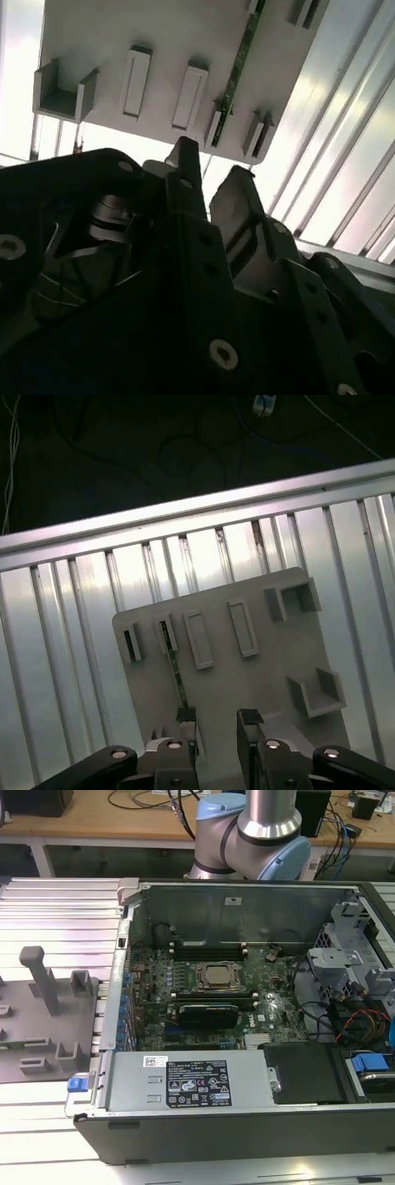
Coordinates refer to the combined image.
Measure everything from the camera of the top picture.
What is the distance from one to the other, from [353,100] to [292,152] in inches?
2.67

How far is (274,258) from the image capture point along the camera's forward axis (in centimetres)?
11.0

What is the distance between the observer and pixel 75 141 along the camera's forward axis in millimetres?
370

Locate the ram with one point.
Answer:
(240, 54)

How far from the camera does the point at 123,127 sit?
0.332 m

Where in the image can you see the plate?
[169, 23]

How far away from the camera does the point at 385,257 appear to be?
0.415 m

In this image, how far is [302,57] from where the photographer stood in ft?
0.982

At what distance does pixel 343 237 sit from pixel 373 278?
0.071 m

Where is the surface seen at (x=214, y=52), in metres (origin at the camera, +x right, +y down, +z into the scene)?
(0.014, -0.115, 0.297)

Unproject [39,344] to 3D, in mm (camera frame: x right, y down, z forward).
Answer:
(-26, 24, 60)

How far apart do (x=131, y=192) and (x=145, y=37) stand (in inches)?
8.71

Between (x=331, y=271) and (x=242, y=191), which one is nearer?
(x=331, y=271)

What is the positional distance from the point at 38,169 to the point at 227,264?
0.052 m

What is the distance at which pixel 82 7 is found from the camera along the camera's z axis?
281mm

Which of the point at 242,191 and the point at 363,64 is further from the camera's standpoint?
the point at 363,64

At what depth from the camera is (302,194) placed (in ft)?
1.241

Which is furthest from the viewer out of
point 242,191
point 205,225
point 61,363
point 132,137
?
point 132,137

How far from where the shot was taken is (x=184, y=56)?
0.981 feet
